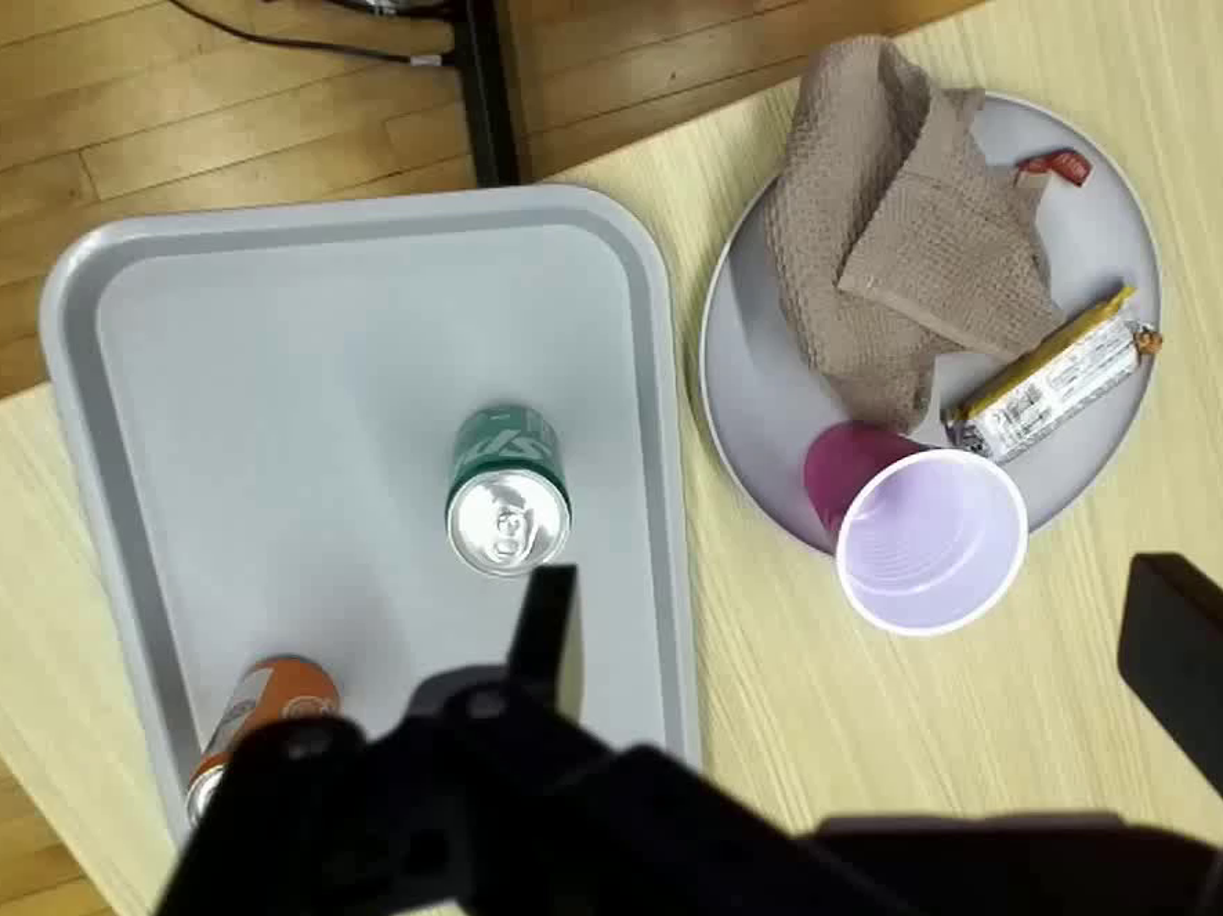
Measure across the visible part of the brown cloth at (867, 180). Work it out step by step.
True span: about 15.9 cm
Endpoints: (802, 81), (979, 350)
Span in the image = sqrt((979 - 802)^2 + (350 - 81)^2) = 322 px
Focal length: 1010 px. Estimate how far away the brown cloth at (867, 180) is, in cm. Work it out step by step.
Distance from the camera = focal length * true span / span in the image = 1010 * 15.9 / 322 = 49.9 cm
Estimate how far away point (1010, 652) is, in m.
0.640
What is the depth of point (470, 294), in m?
0.518
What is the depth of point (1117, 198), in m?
0.546
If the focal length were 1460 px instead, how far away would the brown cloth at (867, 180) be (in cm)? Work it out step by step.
Distance from the camera = focal length * true span / span in the image = 1460 * 15.9 / 322 = 72.1 cm
